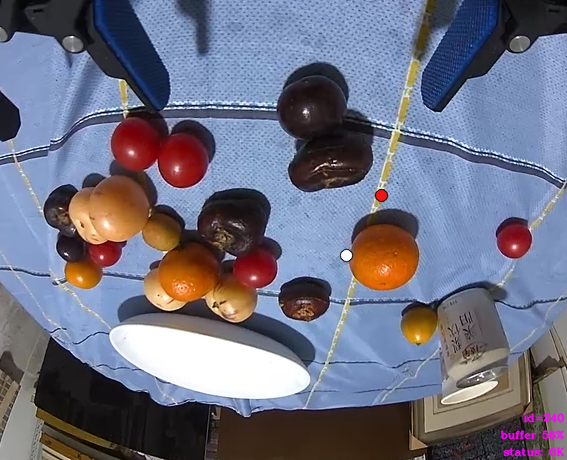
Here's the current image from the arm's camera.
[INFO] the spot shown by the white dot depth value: 23.0 cm
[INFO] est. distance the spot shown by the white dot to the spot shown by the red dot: 6.1 cm
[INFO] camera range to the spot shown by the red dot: 18.9 cm
